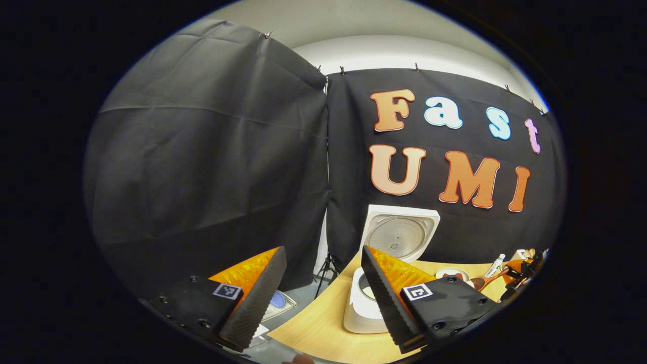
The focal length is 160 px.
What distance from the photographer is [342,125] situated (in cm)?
99.2

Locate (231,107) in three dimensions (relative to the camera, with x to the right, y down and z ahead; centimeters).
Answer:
(-31.8, -29.5, 43.0)

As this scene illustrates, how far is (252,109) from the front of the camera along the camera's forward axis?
51.8 cm

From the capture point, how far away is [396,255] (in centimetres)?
48.2

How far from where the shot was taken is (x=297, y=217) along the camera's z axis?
85.8 cm

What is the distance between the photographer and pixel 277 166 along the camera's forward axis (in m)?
0.680

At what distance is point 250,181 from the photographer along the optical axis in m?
0.557

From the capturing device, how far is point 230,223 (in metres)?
0.487

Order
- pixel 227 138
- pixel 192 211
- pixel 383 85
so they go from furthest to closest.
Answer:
pixel 383 85 → pixel 227 138 → pixel 192 211

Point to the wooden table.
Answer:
(323, 328)

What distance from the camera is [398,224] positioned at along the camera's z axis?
0.433 m

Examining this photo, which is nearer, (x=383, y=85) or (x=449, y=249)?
(x=449, y=249)

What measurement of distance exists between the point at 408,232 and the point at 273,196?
55.2 centimetres

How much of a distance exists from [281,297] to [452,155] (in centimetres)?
152.0

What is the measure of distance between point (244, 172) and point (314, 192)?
514mm

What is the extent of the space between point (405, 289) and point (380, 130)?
928 millimetres

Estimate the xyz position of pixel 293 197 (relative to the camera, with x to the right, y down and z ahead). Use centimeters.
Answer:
(-15.5, 8.5, 81.5)

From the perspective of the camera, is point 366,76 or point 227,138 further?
point 366,76
